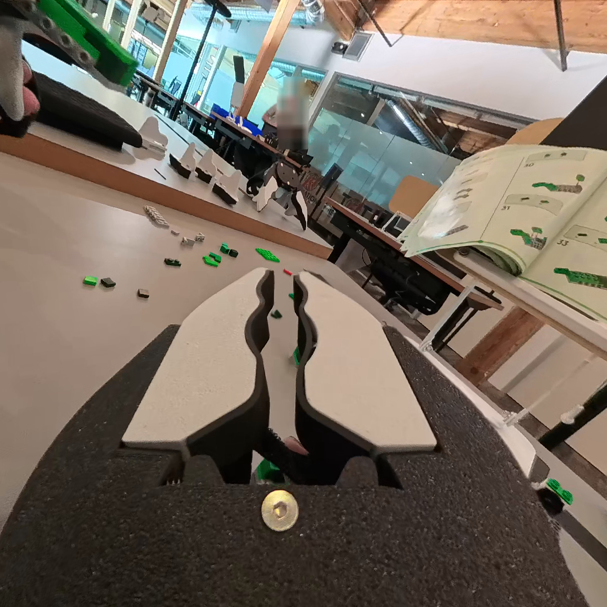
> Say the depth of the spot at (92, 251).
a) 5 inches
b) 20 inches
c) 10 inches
c)
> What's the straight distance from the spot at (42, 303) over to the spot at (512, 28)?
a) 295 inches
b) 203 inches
b)
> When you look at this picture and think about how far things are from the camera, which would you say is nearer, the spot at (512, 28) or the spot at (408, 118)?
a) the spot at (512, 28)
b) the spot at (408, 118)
a)
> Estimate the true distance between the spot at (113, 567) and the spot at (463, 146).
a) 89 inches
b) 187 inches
b)
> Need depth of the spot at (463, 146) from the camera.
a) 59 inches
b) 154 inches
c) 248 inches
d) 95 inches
b)
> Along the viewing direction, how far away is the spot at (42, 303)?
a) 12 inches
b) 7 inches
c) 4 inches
b)
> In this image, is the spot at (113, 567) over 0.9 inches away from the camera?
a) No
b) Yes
b)
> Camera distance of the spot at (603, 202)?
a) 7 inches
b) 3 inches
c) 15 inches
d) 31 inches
c)
